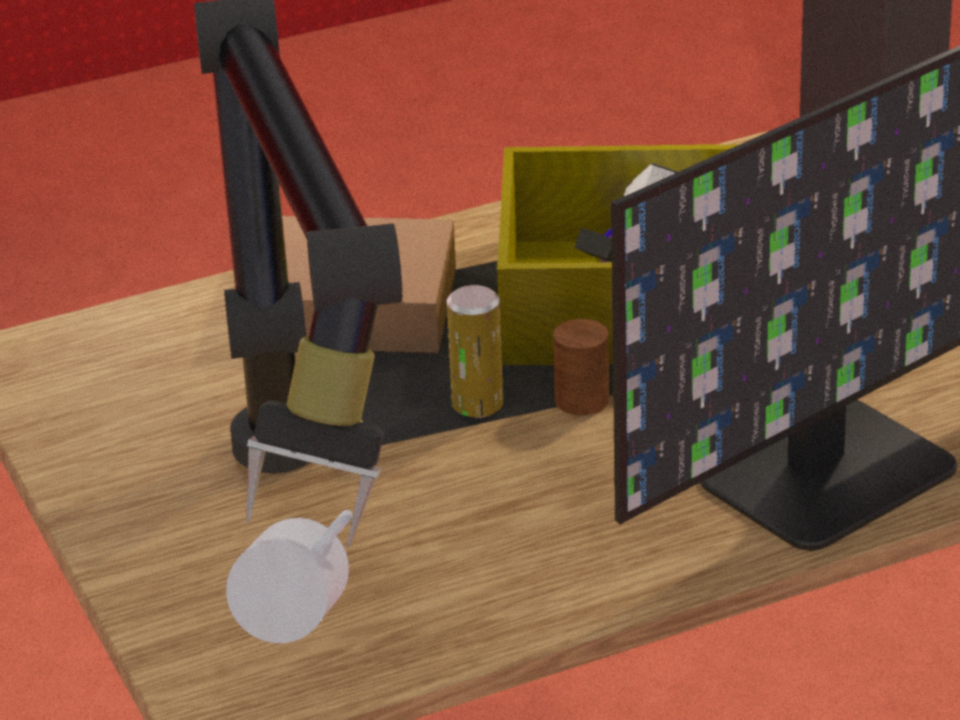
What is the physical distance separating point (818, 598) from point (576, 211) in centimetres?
106.8

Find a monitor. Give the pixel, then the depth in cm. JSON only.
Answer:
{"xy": [791, 312], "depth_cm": 266.1}

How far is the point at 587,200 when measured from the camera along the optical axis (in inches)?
125.12

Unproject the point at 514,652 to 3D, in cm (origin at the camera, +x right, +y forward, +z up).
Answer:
(3.2, 260.2, -26.9)

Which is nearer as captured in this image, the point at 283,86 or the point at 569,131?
the point at 283,86

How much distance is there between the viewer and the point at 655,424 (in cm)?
260.1

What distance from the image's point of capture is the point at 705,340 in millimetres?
2596

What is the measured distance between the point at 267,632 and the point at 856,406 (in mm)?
743

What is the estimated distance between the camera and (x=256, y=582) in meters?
2.459

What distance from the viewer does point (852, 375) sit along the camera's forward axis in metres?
2.765

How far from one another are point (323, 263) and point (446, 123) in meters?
2.890

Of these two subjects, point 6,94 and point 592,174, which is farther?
point 6,94

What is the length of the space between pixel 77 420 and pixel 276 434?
536 mm

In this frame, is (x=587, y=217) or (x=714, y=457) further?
(x=587, y=217)

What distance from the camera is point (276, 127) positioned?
2562 millimetres

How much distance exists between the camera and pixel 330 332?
2.434 meters

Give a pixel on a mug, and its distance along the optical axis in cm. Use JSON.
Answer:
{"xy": [289, 579], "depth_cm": 245.4}

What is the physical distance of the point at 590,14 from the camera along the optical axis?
5638 mm

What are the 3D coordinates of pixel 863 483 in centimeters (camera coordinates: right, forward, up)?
(37.8, 278.7, -12.2)
